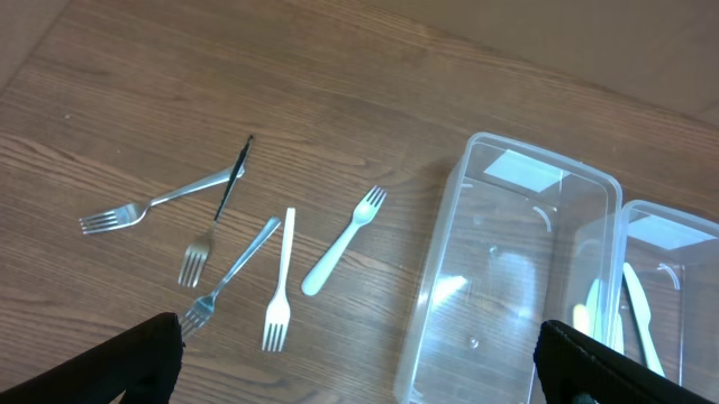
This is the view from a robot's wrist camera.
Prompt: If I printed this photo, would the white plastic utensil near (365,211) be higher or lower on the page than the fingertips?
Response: In the photo, the white plastic utensil near (365,211) appears higher than the fingertips.

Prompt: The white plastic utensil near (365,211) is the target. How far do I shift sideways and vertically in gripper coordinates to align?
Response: The gripper should go 0.2 inches right and 5.6 inches down.

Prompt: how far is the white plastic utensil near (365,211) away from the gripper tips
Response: It measures 14.7 inches.

